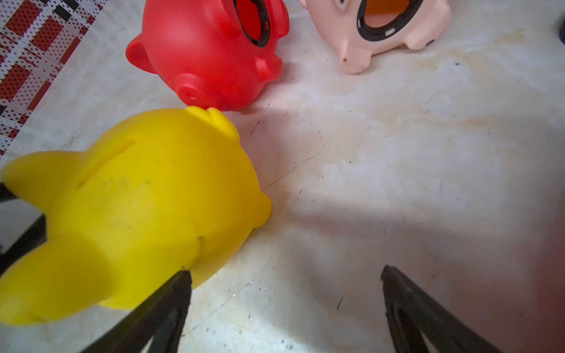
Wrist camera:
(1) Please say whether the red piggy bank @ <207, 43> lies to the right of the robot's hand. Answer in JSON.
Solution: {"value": false}
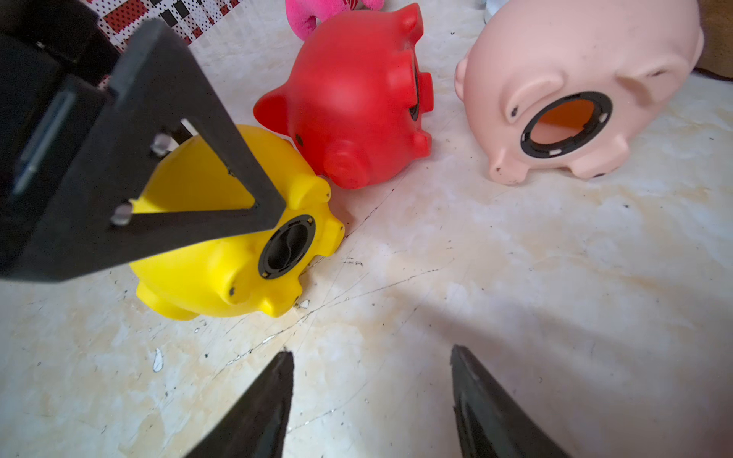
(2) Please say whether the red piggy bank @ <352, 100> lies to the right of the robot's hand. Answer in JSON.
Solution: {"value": false}
